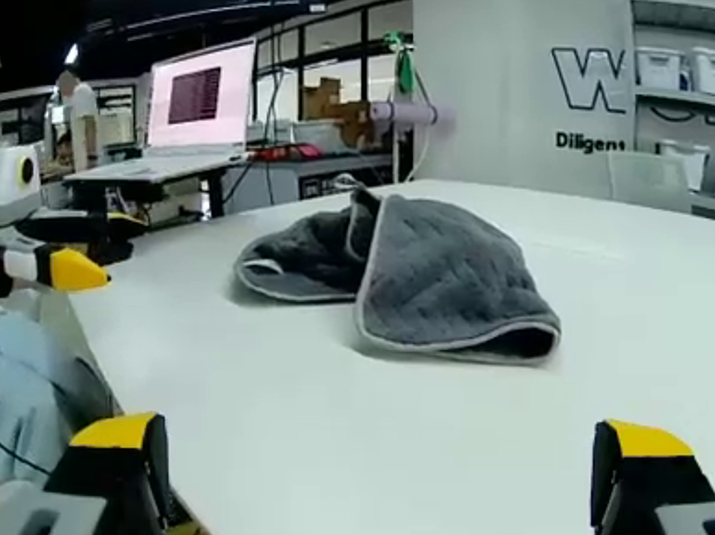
- What's the distance from my viewpoint to pixel 178,423, in inches? Roughly is fine.
= 9
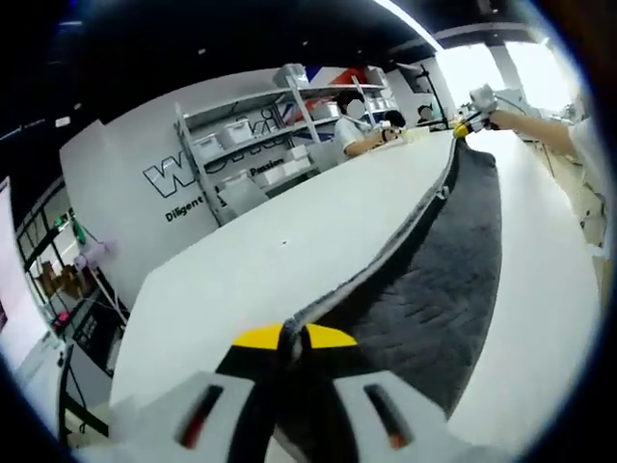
- What's the distance from my viewpoint to pixel 329,357, in inches? Roughly is fine.
= 3
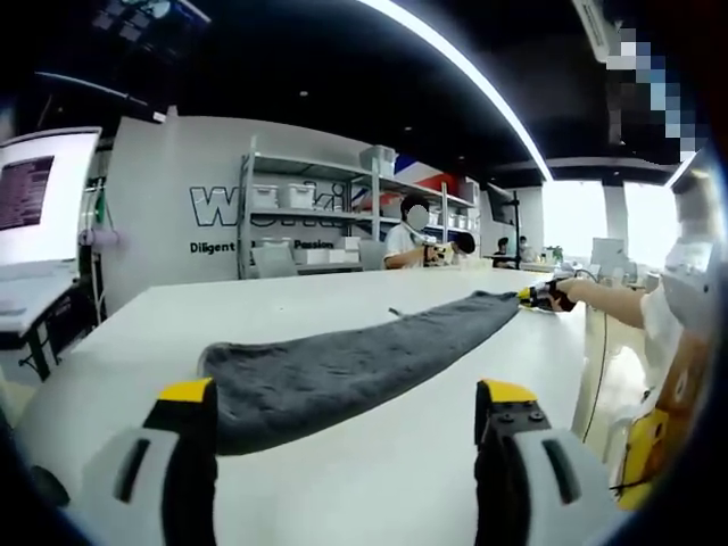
- What's the distance from my viewpoint to pixel 490,171, in inches? Roughly is fine.
= 185
